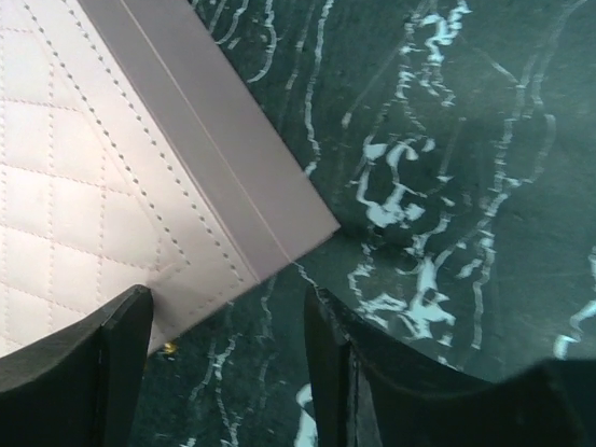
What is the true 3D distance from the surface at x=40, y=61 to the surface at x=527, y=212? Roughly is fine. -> The distance is about 20 cm.
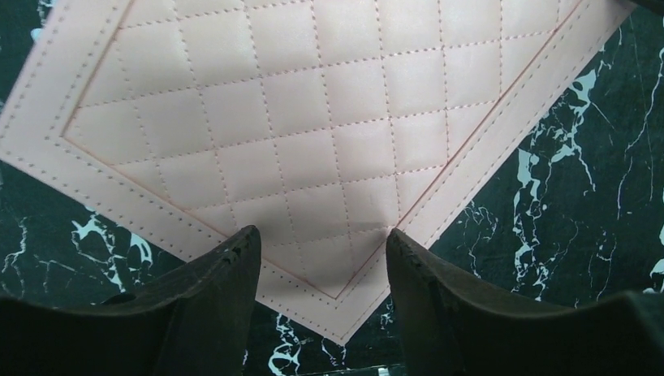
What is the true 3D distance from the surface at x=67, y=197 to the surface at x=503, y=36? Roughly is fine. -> The distance is about 28 cm.
